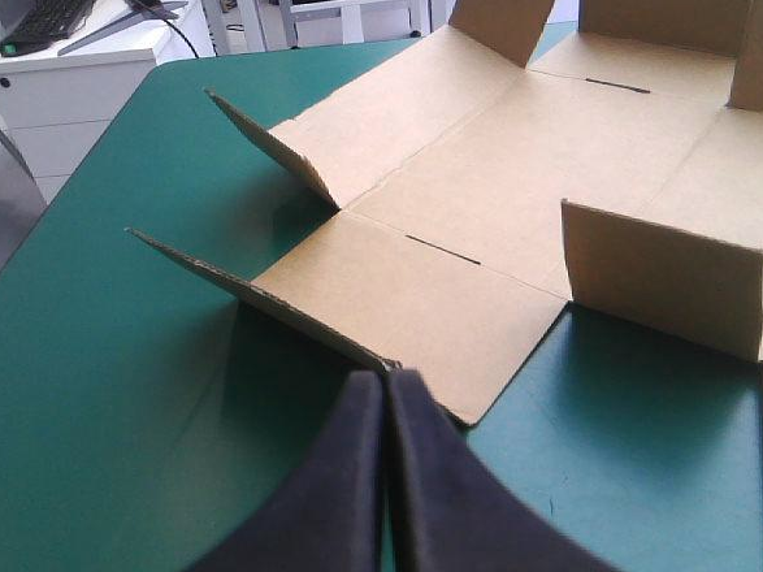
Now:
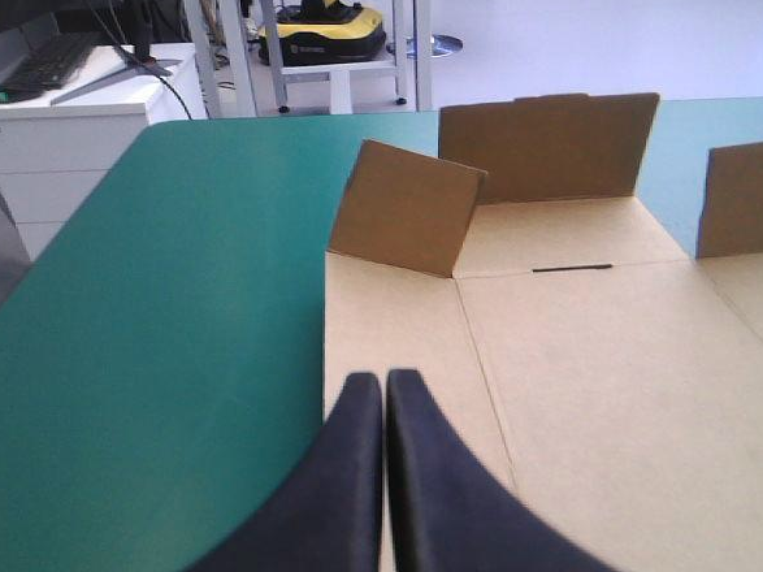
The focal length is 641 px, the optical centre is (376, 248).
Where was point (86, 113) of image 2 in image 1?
[94, 62]
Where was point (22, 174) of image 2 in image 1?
[37, 128]
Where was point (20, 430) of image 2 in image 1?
[42, 369]
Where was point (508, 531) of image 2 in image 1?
on the gripper
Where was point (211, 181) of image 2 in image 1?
[220, 118]
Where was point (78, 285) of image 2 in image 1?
[92, 226]
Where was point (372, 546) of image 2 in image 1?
on the gripper
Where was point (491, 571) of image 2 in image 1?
on the gripper
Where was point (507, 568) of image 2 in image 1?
on the gripper
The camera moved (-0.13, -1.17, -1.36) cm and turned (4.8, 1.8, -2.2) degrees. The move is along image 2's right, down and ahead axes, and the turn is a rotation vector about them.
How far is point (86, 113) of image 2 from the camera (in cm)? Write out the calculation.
In image 1: (94, 62)
Lens distortion: small
Corrected for the turn = (94, 62) rotated by (-4.8, -1.8, 2.2) degrees = (82, 106)
Shift in y = 106 − 113 = -7 px, too small to triangulate
Estimated depth ≈ 159.6 cm
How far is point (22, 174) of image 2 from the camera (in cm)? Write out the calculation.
In image 1: (37, 128)
Lens distortion: small
Corrected for the turn = (37, 128) rotated by (-4.8, -1.8, 2.2) degrees = (19, 168)
Shift in y = 168 − 174 = -6 px, too small to triangulate
Estimated depth ≈ 168.1 cm
